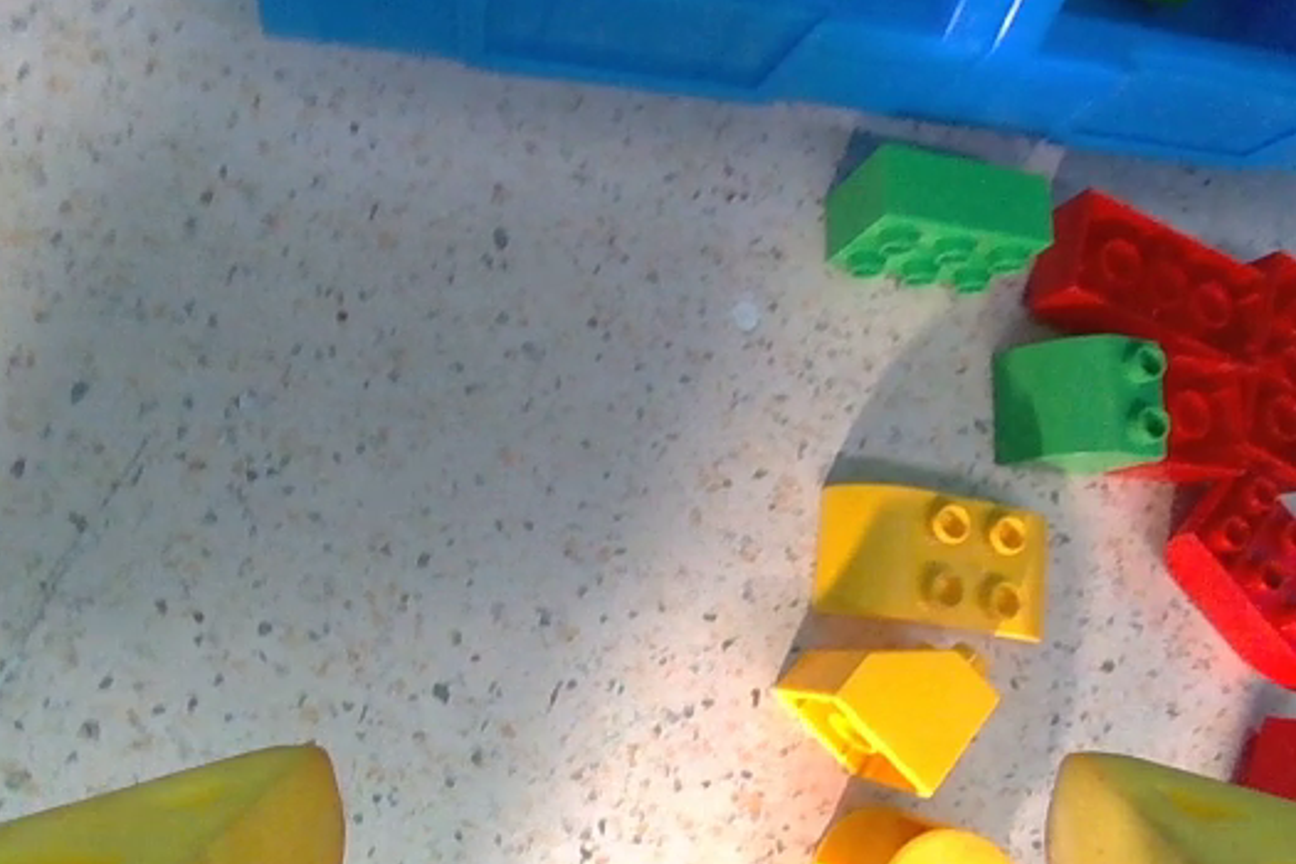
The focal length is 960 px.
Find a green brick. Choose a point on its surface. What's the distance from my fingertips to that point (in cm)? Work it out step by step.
Where the fingertips would meet: at (691, 803), depth ~ 9.3 cm
Green brick: at (917, 216), depth ~ 22.9 cm
Forward = object depth - fingertip depth = 22.9 - 9.3 = 13.6 cm
Right of the fingertips ~ 5.6 cm
Down from the fingertips ~ -9.0 cm
Straight-line distance = sqrt(forward**2 + right**2 + down**2) = sqrt(13.6**2 + 5.6**2 + (-9.0)**2) = 17.2 cm
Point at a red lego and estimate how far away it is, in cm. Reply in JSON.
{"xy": [1247, 561], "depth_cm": 25.8}
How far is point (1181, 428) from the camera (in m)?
0.255
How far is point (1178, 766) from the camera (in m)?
0.263
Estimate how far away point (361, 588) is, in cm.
20.6
